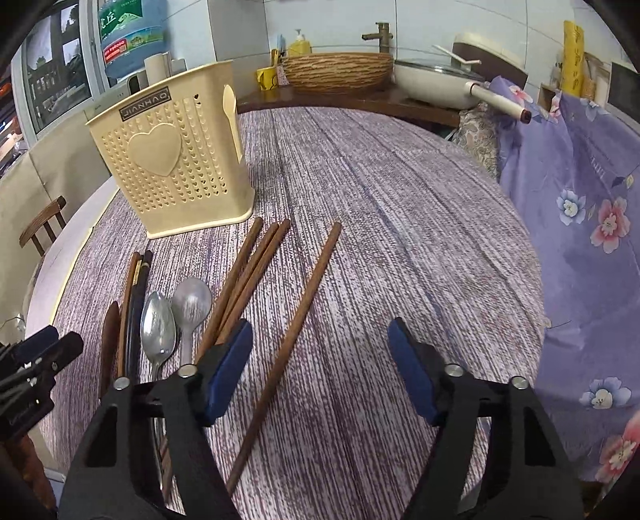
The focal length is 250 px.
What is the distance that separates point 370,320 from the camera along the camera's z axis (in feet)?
0.507

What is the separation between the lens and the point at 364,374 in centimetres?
13.1

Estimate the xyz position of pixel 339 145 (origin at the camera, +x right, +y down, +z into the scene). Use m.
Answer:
(0.027, -0.166, 0.336)

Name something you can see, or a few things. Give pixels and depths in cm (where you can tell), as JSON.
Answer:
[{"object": "spoons", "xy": [160, 324], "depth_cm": 14.4}, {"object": "single brown chopstick", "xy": [296, 332], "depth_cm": 15.1}, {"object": "floral cloth", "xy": [580, 224]}, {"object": "pan", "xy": [436, 80], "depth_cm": 44.6}]

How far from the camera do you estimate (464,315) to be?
0.148 metres

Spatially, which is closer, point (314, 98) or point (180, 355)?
point (180, 355)

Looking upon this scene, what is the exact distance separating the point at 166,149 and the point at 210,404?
0.192 m

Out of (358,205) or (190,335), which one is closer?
(190,335)

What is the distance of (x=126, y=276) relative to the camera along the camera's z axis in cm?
19.3

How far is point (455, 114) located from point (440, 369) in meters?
0.683

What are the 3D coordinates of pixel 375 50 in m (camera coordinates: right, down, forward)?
(0.225, -0.850, 0.721)

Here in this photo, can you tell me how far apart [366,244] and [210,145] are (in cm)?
15.3

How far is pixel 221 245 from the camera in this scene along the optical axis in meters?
0.211

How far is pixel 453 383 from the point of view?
64 millimetres

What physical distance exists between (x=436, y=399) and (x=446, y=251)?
6.09 inches

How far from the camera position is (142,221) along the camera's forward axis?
0.697 ft

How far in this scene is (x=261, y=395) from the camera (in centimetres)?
12.5

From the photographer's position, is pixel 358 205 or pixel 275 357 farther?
pixel 358 205
